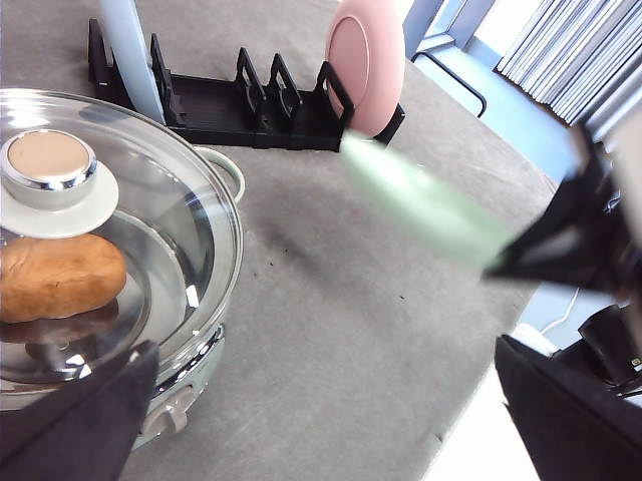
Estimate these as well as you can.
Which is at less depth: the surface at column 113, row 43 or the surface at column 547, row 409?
the surface at column 547, row 409

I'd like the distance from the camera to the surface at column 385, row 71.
22.8in

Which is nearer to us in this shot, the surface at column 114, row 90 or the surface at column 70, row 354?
the surface at column 70, row 354

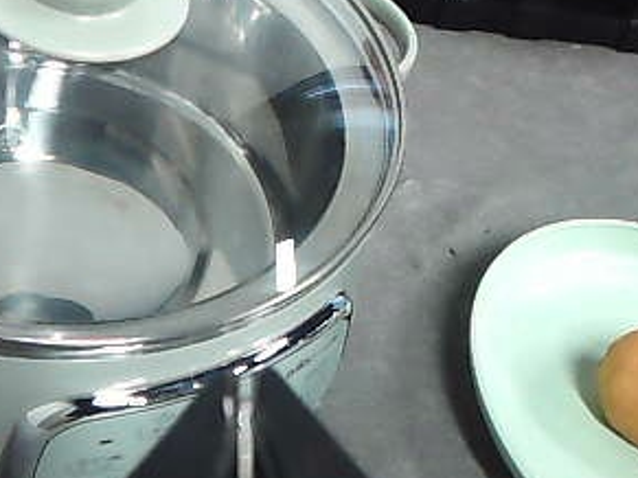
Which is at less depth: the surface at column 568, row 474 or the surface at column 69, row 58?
the surface at column 69, row 58

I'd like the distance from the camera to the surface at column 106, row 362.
10.6in

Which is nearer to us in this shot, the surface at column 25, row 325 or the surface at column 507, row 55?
the surface at column 25, row 325

